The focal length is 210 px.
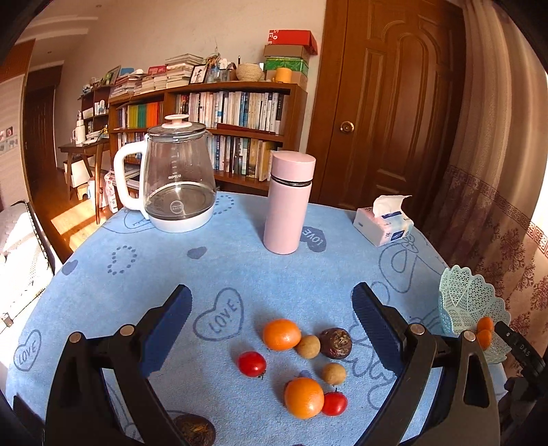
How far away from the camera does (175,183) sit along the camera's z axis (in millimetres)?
335

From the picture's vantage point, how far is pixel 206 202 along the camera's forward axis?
380mm

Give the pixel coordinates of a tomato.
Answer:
(334, 404)

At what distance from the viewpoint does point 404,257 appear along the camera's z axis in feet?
1.248

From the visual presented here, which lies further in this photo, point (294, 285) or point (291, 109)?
point (291, 109)

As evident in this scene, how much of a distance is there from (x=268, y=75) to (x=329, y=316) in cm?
107.0

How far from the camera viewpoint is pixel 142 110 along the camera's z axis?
1.230 meters

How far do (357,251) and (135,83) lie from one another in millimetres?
1759

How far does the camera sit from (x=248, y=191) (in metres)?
1.186

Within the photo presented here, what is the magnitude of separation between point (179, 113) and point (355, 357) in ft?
4.750

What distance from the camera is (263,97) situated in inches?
36.49

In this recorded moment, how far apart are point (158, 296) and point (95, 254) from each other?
15.5 cm

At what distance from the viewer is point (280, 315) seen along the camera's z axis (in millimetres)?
254

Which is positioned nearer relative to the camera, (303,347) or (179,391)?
(179,391)

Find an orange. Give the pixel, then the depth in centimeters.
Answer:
(281, 333), 20.2 centimeters

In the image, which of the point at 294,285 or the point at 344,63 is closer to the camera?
the point at 294,285

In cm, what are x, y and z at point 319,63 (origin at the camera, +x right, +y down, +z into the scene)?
(26.1, -89.3, 88.2)

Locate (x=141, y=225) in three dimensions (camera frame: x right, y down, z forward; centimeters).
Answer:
(-25.8, -0.1, 35.8)

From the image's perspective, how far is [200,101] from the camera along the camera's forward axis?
104.1 centimetres
